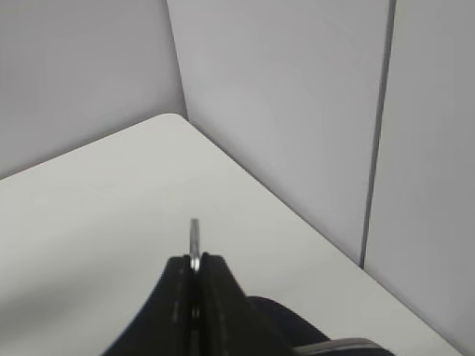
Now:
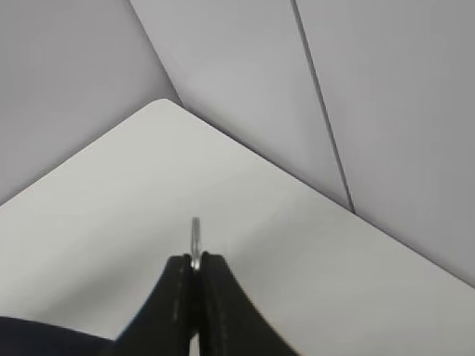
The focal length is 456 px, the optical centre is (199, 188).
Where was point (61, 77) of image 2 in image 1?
[83, 69]
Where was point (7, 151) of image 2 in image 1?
[12, 129]
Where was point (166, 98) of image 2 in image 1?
[176, 113]
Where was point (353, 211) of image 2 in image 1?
[362, 266]
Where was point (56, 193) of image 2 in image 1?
[55, 181]
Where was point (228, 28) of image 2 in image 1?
[288, 79]
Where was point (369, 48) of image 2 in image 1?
[445, 146]
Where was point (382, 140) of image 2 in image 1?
[423, 217]
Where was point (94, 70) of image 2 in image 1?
[116, 70]
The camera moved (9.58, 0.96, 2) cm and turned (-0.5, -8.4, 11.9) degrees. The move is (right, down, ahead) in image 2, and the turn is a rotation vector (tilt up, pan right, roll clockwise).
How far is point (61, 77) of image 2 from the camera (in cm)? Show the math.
Match in image 1: (83, 69)
Lens distortion: small
Without the rotation = (83, 69) rotated by (0.5, 8.4, -11.9) degrees = (130, 87)
Disparity in x = 130 - 61 = 69 px
Pixels from centre = 130 - 199 = -69 px
Depth = (focal length * move right - pixels from centre * move ahead) / disparity = (456 * 9.58 - (-69) * 2) / 69 = (4368.48 - (-138)) / 69 = 4506.48 / 69 = 65.3 cm
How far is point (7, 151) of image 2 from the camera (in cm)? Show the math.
Match in image 1: (12, 129)
Lens distortion: small
Without the rotation = (12, 129) rotated by (0.5, 8.4, -11.9) degrees = (78, 159)
Disparity in x = 78 - 7 = 71 px
Pixels from centre = 78 - 199 = -121 px
Depth = (focal length * move right - pixels from centre * move ahead) / disparity = (456 * 9.58 - (-121) * 2) / 71 = (4368.48 - (-242)) / 71 = 4610.48 / 71 = 64.9 cm
